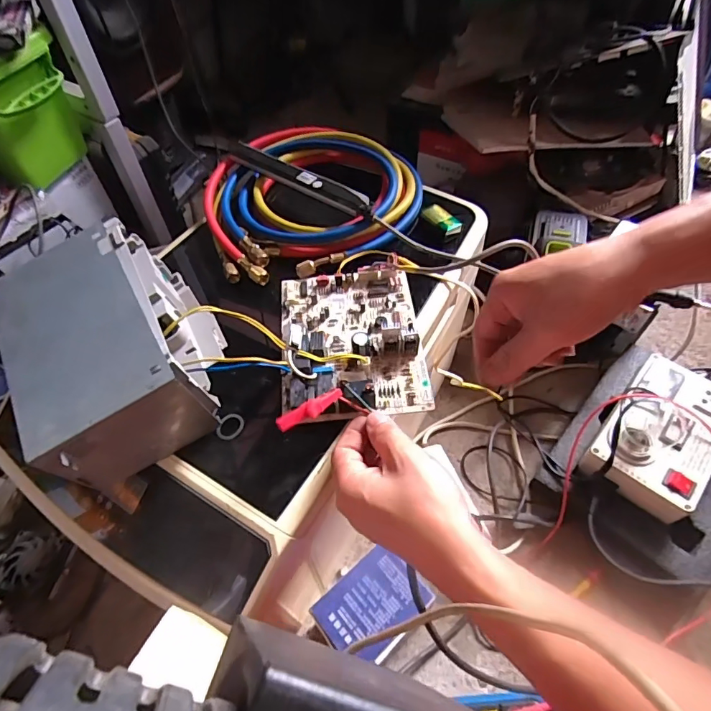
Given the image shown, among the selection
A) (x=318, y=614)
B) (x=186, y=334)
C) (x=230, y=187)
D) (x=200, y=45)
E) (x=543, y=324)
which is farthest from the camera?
(x=200, y=45)

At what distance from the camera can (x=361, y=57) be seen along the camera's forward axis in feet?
4.308

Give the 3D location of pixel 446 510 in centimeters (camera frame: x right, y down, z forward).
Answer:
(5.4, 9.3, 27.4)

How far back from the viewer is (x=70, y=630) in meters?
0.573

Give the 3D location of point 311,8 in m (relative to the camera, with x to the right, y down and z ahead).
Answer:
(-0.127, -0.982, 1.322)

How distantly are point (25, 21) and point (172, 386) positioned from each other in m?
0.607

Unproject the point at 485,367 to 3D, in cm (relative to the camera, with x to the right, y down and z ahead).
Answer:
(9.7, 0.9, 34.8)

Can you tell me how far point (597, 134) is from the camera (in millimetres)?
701

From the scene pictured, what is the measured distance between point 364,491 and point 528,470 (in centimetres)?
44.6

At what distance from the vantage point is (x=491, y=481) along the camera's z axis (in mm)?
659

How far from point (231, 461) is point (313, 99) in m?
1.358

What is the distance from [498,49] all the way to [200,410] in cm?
74.9

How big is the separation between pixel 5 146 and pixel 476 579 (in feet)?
2.543

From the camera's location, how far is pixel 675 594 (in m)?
0.526

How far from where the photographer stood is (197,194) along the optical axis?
112.9cm

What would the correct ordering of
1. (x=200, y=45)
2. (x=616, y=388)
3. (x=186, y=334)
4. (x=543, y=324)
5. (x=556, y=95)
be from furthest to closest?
1. (x=200, y=45)
2. (x=556, y=95)
3. (x=616, y=388)
4. (x=186, y=334)
5. (x=543, y=324)

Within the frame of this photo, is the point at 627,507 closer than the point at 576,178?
Yes

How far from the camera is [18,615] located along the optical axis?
0.556 m

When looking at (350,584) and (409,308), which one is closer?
(409,308)

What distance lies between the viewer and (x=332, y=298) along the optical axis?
17.84 inches

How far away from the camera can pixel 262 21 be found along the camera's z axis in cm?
136.6

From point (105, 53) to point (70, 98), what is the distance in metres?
0.196
